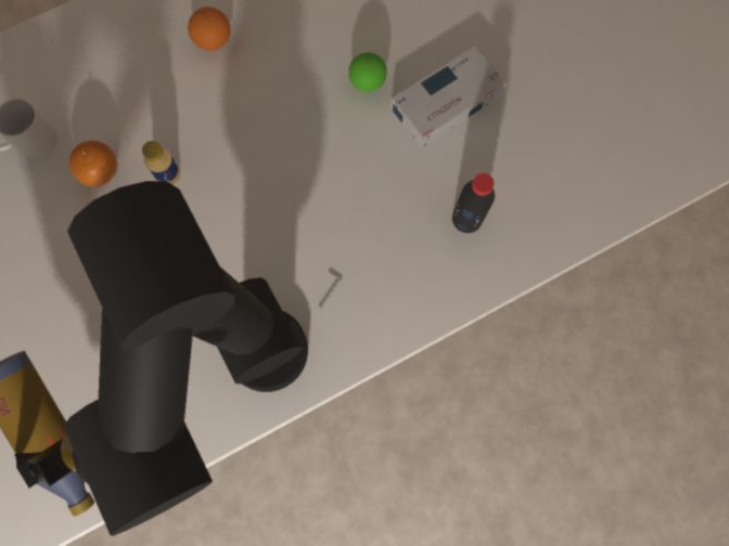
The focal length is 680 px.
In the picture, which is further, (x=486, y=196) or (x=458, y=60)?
(x=458, y=60)

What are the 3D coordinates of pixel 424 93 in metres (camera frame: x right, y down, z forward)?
(0.101, -0.302, 1.146)

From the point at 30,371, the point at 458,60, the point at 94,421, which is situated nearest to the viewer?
the point at 94,421

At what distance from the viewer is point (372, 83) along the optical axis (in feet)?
3.75

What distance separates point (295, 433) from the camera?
1791mm

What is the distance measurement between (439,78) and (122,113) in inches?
21.71

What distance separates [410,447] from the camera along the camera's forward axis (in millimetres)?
1785

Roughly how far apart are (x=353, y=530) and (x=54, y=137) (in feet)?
3.85

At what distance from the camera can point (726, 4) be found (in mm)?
1242

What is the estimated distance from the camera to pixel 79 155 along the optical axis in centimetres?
107.5

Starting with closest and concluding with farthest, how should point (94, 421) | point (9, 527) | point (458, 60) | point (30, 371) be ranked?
point (94, 421)
point (30, 371)
point (9, 527)
point (458, 60)

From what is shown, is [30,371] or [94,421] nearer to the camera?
[94,421]

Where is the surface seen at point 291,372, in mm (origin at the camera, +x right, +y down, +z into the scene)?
(-110, 149, 1021)

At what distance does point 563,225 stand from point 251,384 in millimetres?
564

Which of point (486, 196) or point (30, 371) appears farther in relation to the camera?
point (486, 196)

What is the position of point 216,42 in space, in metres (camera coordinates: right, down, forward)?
(-0.255, -0.397, 1.165)

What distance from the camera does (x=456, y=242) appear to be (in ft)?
3.66

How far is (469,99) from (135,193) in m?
0.75

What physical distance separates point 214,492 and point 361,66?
1166 millimetres

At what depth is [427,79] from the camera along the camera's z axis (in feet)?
3.79

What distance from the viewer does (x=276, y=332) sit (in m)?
0.86

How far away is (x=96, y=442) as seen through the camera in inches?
22.75

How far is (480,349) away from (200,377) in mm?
988
